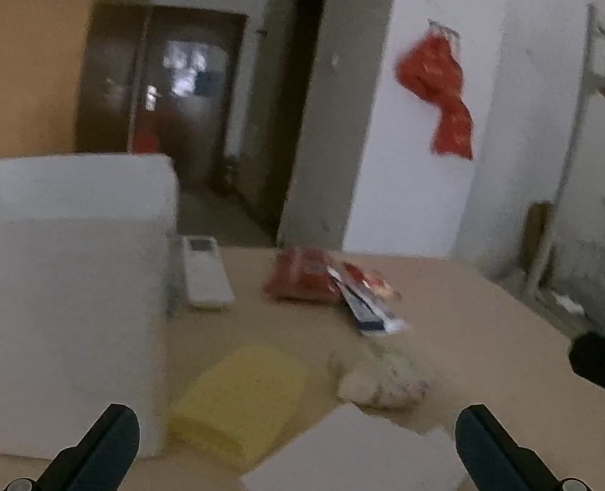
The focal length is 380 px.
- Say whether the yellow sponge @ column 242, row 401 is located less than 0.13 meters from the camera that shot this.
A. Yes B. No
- B
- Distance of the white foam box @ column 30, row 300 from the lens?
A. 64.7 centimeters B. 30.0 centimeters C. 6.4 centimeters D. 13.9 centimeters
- D
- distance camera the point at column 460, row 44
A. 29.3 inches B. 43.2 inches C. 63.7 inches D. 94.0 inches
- C
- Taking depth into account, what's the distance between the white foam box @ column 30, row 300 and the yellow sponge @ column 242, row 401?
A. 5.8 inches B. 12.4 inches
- A
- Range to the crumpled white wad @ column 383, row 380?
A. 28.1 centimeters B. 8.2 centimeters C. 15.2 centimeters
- A
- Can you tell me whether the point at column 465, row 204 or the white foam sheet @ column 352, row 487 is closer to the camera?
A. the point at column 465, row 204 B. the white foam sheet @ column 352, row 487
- B
